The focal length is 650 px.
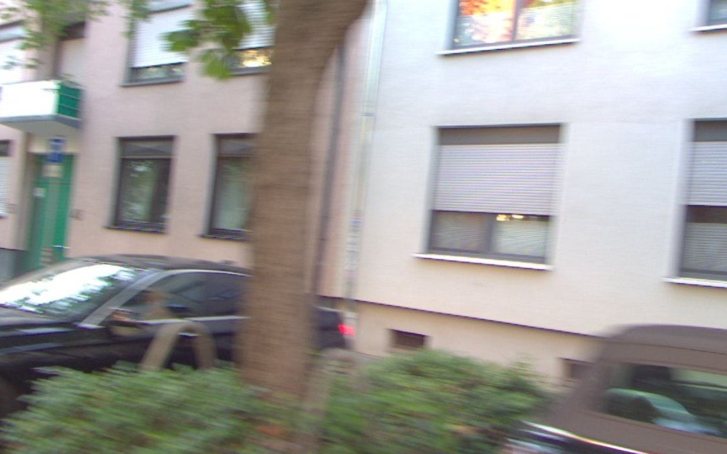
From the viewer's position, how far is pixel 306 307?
3.54 metres

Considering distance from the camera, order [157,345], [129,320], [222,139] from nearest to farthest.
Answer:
[157,345] → [129,320] → [222,139]

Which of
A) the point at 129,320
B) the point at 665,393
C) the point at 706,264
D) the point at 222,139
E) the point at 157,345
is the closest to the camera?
the point at 665,393

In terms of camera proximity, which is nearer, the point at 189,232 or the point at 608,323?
the point at 608,323

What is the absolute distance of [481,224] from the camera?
9594 mm

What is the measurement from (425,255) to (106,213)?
27.5 ft

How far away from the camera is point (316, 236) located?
3.66 m

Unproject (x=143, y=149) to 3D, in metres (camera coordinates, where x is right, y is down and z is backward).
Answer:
(-4.61, -1.55, -14.68)

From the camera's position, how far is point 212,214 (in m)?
13.3

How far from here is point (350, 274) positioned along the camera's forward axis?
1044 cm

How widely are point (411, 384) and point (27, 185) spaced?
1513 cm

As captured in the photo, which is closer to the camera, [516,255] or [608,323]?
[608,323]

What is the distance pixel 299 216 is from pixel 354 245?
23.2ft

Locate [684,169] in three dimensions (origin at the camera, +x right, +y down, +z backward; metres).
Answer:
(3.94, -0.68, -7.74)

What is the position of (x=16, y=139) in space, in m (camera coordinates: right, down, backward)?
(-8.74, -2.09, -17.97)

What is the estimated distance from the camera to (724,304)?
23.7 feet

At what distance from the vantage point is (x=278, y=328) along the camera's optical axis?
11.4 ft

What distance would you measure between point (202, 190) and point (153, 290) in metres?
7.65

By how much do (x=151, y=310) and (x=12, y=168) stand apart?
14197mm

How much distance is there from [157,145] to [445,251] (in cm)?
737

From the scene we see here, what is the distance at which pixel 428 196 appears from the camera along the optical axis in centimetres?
1003

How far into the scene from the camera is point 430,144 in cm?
1005

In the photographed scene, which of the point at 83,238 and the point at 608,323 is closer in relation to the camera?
the point at 608,323
